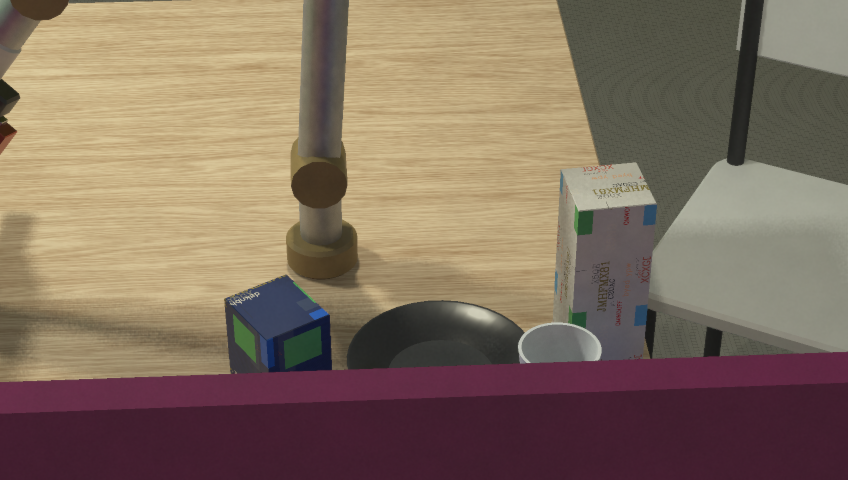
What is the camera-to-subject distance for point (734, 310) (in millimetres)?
2427

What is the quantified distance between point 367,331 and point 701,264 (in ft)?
3.217

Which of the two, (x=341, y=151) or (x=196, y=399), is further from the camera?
(x=341, y=151)

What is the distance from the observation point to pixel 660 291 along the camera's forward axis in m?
2.464

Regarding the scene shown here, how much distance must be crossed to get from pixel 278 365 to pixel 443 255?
33.1cm

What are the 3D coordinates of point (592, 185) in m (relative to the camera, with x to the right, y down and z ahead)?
(0.154, -0.050, 1.558)

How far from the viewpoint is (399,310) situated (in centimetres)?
168.1

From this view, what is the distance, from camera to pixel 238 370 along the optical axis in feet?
5.170

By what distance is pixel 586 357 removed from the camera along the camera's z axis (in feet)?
5.073

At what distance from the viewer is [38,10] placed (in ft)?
5.232

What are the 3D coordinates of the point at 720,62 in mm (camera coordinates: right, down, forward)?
(687, -411, 3957)

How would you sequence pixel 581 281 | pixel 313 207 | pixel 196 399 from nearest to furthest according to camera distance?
pixel 196 399
pixel 581 281
pixel 313 207

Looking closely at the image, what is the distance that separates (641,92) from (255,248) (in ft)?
7.118

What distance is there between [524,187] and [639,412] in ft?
3.955

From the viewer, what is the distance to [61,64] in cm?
213.4

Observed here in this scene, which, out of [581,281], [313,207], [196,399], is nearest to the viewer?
[196,399]

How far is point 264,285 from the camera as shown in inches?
61.45

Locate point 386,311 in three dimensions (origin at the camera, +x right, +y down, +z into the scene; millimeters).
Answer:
(-37, 70, 1678)

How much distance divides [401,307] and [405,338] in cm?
3.4

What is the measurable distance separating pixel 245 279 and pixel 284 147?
25.8cm

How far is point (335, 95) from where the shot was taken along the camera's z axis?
1.657m
